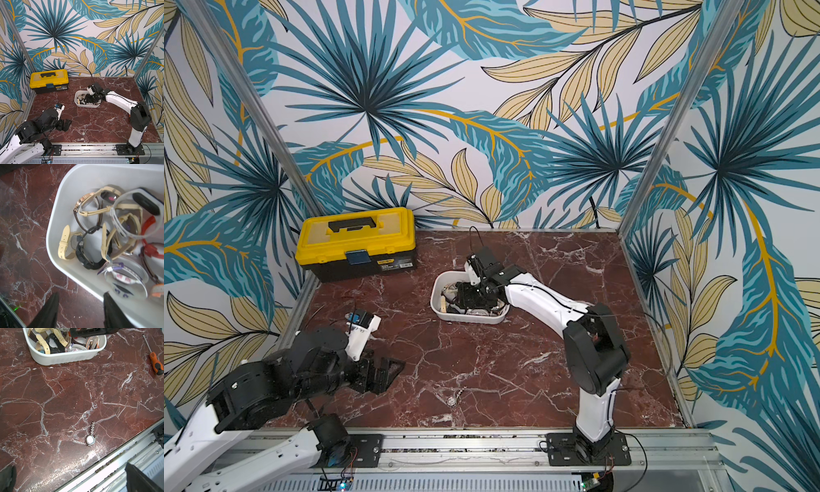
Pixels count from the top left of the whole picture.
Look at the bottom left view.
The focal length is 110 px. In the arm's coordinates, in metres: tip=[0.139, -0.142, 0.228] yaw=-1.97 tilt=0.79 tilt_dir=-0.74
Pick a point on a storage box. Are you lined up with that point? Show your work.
Storage box: at (57, 356)
Going straight down, the gripper lands at: (42, 448)
Offset right in the picture ≈ 0.017 m
Offset up in the picture ≈ 0.217 m
Picture right, in the arm's axes = (cos(yaw), sin(yaw)) = (cos(-1.97), sin(-1.97)) = (-0.389, -0.921)
Picture up, in the arm's axes = (-sin(yaw), cos(yaw)) = (0.921, -0.389)
Move = offset right × picture right + offset up × picture up = 0.017 × (-0.389, -0.921) + 0.217 × (0.921, -0.389) = (0.193, -0.100) m
Target = tip + move = (0.139, -0.142) + (0.193, -0.100) = (0.332, -0.242) m
Distance to move = √(0.193² + (-0.100)²) = 0.217 m
Lined up (within 0.02 m)? 0.217 ≥ 0.02, so no
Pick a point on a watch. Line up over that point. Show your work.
Watch: at (90, 439)
Going straight down, the gripper lands at: (42, 448)
Offset right in the picture ≈ 0.132 m
Offset up in the picture ≈ 0.019 m
Picture right, in the arm's axes = (cos(yaw), sin(yaw)) = (cos(-1.97), sin(-1.97)) = (-0.389, -0.921)
Picture up, in the arm's axes = (-sin(yaw), cos(yaw)) = (0.921, -0.389)
Move = offset right × picture right + offset up × picture up = 0.132 × (-0.389, -0.921) + 0.019 × (0.921, -0.389) = (-0.034, -0.129) m
Target = tip + move = (0.139, -0.142) + (-0.034, -0.129) = (0.105, -0.271) m
Distance to move = √((-0.034)² + (-0.129)²) = 0.133 m
Already lined up (within 0.02 m)? 0.133 ≥ 0.02, so no
